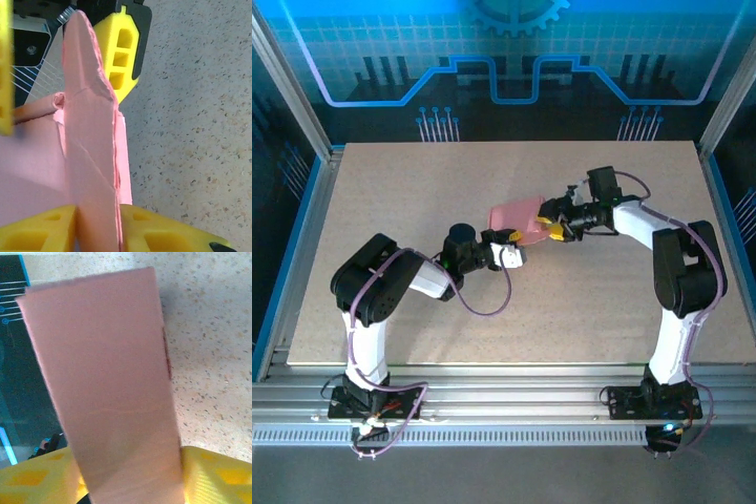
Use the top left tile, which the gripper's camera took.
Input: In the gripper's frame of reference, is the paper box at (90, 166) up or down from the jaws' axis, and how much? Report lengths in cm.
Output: Target offset 2.6 cm up.
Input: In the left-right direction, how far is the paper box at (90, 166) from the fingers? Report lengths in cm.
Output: About 0.2 cm to the left, I think.
